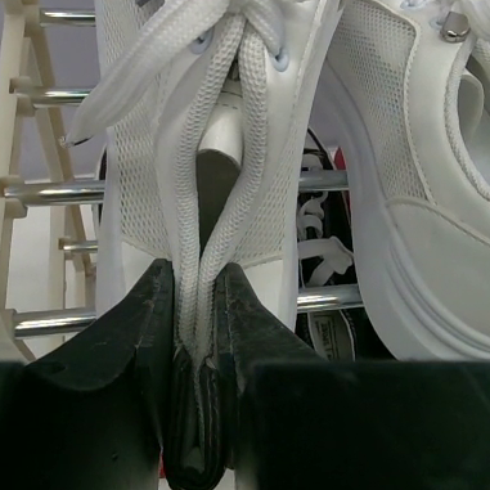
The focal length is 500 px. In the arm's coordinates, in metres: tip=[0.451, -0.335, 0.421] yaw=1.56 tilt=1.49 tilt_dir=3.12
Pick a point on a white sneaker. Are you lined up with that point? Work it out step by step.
White sneaker: pixel (140, 188)
Where the gripper would land if lowered vertically: (198, 269)
Gap right in the image ≈ -0.018 m
Gap up in the image ≈ 0.013 m
Image right, in the arm's axes = (cos(yaw), sin(yaw)) = (cos(1.56), sin(1.56)) = (0.011, 1.000)
Image up, in the arm's axes = (-sin(yaw), cos(yaw)) = (-1.000, 0.011)
Move = gap right × image right + gap up × image up = -0.018 × (0.011, 1.000) + 0.013 × (-1.000, 0.011) = (-0.013, -0.018) m
Target = tip + move = (0.451, -0.335) + (-0.013, -0.018) = (0.438, -0.353) m
Distance to move = √((-0.013)² + (-0.018)²) = 0.022 m
Lined up (within 0.02 m)? 0.022 ≥ 0.02, so no
